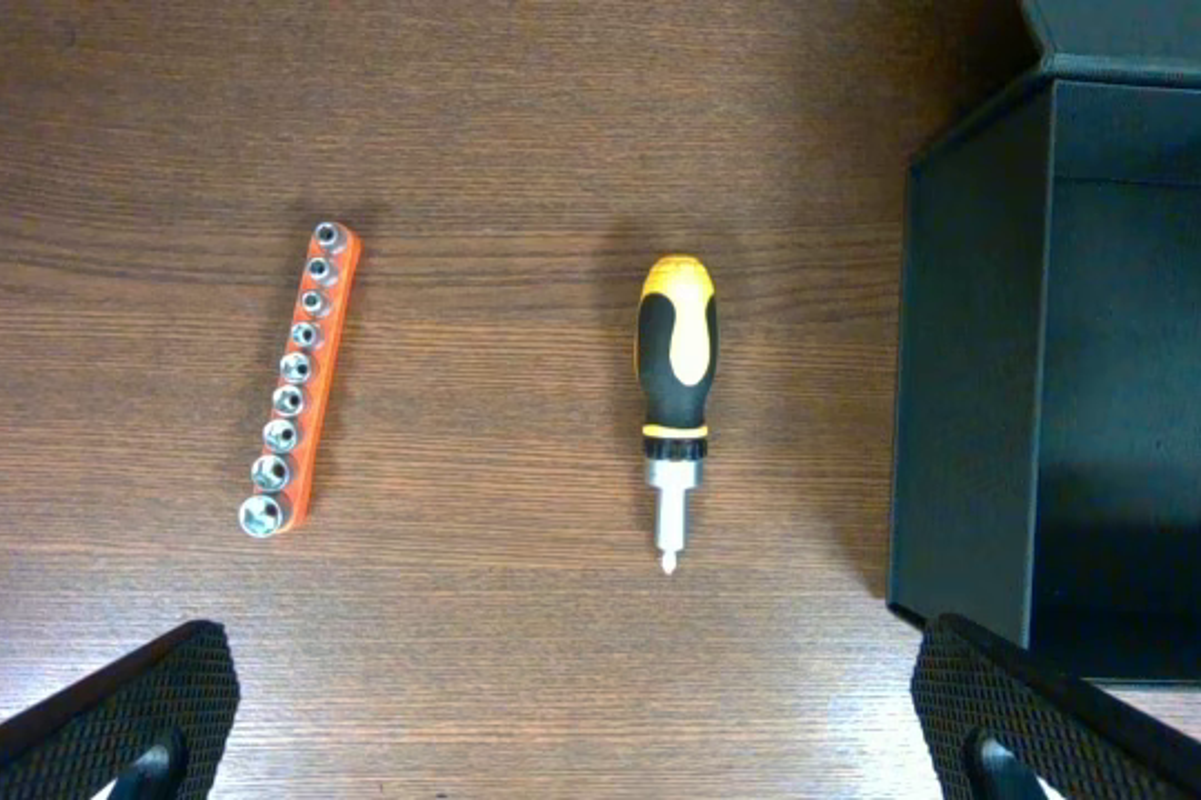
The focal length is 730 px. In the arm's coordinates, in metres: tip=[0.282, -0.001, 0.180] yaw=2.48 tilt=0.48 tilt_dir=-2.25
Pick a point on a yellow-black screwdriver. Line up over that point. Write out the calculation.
Yellow-black screwdriver: pixel (675, 345)
Going straight down, the gripper lands at: (572, 499)
Error right in the image ≈ 0.036 m
Error up in the image ≈ 0.058 m
Image right, in the arm's axes = (cos(yaw), sin(yaw)) = (cos(2.48), sin(2.48)) = (-0.789, 0.614)
Image up, in the arm's axes = (-sin(yaw), cos(yaw)) = (-0.614, -0.789)
Move = error right × image right + error up × image up = 0.036 × (-0.789, 0.614) + 0.058 × (-0.614, -0.789) = (-0.064, -0.024) m
Target = tip + move = (0.282, -0.001) + (-0.064, -0.024) = (0.218, -0.025) m
Length of the move = √((-0.064)² + (-0.024)²) = 0.068 m
Lined up to begin with (within 0.02 m)? 0.068 ≥ 0.02, so no
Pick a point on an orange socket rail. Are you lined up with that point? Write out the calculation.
Orange socket rail: pixel (274, 510)
Going straight down, the gripper lands at: (572, 499)
Error right in the image ≈ -0.110 m
Error up in the image ≈ -0.003 m
Image right, in the arm's axes = (cos(yaw), sin(yaw)) = (cos(2.48), sin(2.48)) = (-0.789, 0.614)
Image up, in the arm's axes = (-sin(yaw), cos(yaw)) = (-0.614, -0.789)
Move = error right × image right + error up × image up = -0.110 × (-0.789, 0.614) + (-0.003) × (-0.614, -0.789) = (0.089, -0.065) m
Target = tip + move = (0.282, -0.001) + (0.089, -0.065) = (0.371, -0.066) m
Length of the move = √(0.089² + (-0.065)²) = 0.110 m
Lined up (within 0.02 m)? 0.110 ≥ 0.02, so no
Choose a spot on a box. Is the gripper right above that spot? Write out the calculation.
Box: pixel (1090, 512)
Going straight down, the gripper lands at: (572, 499)
Error right in the image ≈ 0.210 m
Error up in the image ≈ -0.003 m
Image right, in the arm's axes = (cos(yaw), sin(yaw)) = (cos(2.48), sin(2.48)) = (-0.789, 0.614)
Image up, in the arm's axes = (-sin(yaw), cos(yaw)) = (-0.614, -0.789)
Move = error right × image right + error up × image up = 0.210 × (-0.789, 0.614) + (-0.003) × (-0.614, -0.789) = (-0.164, 0.131) m
Target = tip + move = (0.282, -0.001) + (-0.164, 0.131) = (0.118, 0.130) m
Length of the move = √((-0.164)² + 0.131²) = 0.210 m
Lined up (within 0.02 m)? 0.210 ≥ 0.02, so no
